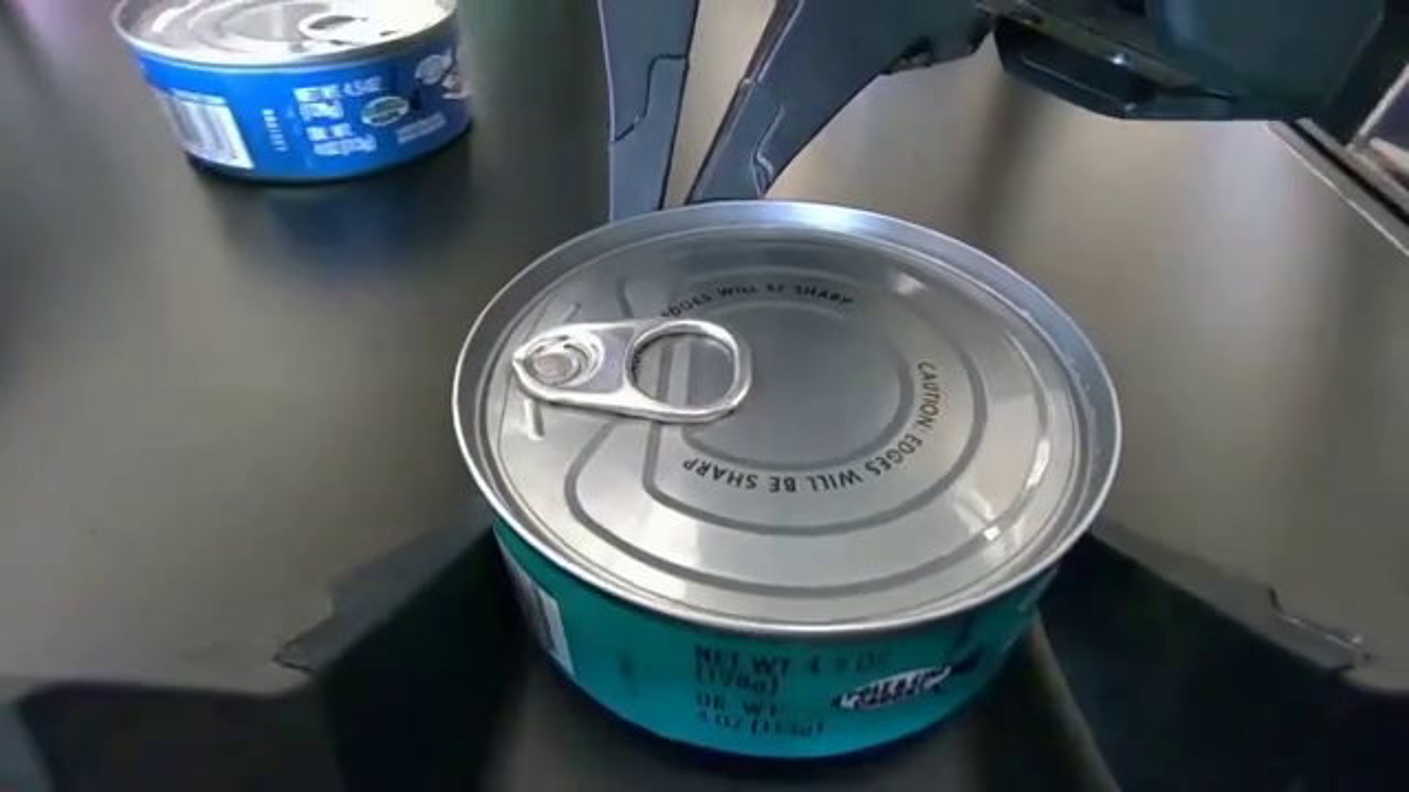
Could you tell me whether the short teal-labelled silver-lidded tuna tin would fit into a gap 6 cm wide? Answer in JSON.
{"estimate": false}
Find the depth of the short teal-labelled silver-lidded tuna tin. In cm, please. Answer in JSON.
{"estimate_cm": 8.2}
